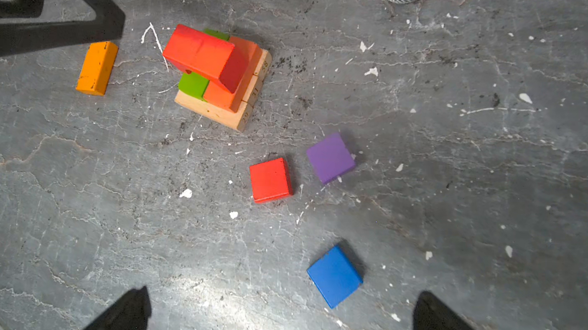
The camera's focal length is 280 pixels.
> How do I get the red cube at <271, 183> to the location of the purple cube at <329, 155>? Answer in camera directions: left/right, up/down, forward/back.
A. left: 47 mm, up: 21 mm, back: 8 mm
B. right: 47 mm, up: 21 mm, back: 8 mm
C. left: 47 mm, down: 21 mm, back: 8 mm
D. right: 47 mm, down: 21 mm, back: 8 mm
B
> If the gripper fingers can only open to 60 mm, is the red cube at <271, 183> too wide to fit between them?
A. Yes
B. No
B
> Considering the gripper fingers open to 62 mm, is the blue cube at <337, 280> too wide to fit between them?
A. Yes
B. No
B
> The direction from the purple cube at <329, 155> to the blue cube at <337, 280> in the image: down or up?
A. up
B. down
B
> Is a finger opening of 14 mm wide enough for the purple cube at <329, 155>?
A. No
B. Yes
A
